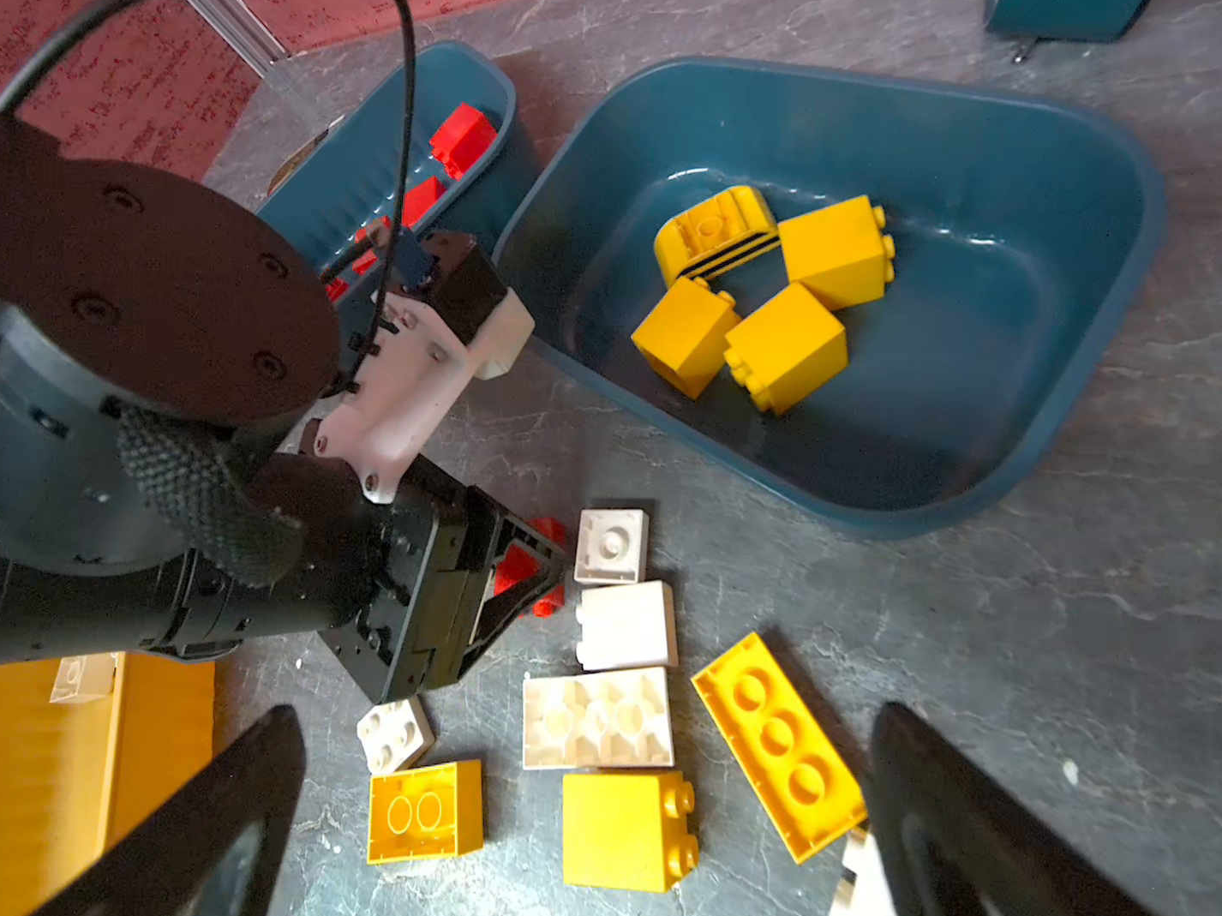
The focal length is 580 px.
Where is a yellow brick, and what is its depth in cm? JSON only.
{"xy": [839, 251], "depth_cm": 25.1}
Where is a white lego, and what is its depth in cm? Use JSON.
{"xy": [594, 719], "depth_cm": 23.4}
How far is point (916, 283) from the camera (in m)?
0.261
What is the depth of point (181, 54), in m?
0.694
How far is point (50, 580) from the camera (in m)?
0.130
